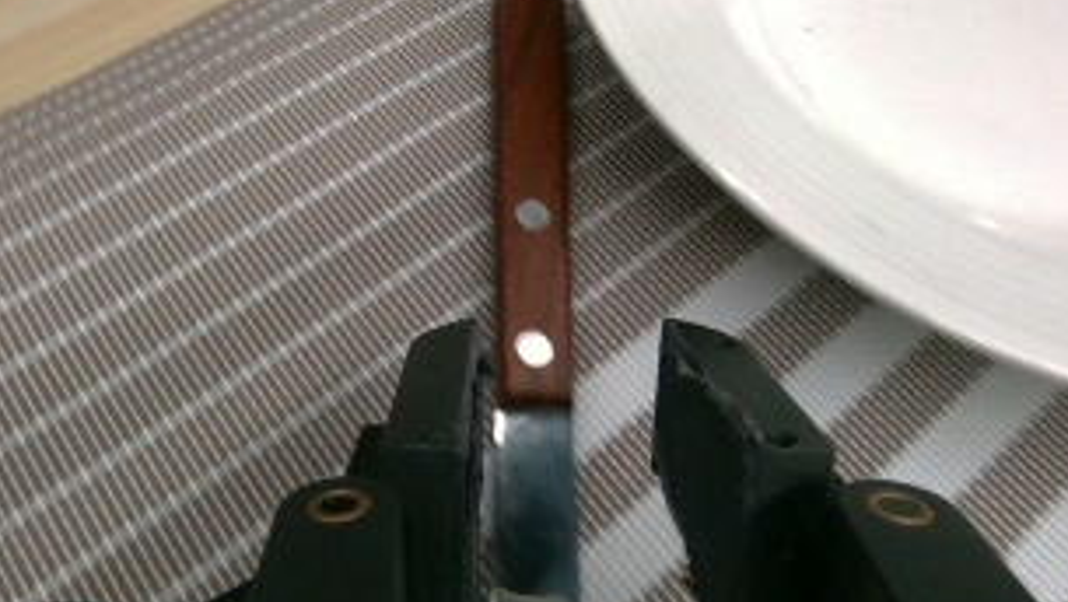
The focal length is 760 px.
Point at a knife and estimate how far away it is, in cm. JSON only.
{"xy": [537, 586], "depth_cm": 11.3}
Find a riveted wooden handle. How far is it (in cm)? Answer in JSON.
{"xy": [534, 204], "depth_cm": 14.4}
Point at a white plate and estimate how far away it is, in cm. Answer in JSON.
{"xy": [943, 82], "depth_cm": 16.3}
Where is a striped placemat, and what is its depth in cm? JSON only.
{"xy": [145, 267], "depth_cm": 14.3}
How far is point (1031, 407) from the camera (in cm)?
13.8
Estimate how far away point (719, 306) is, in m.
0.14
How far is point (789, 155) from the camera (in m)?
0.12
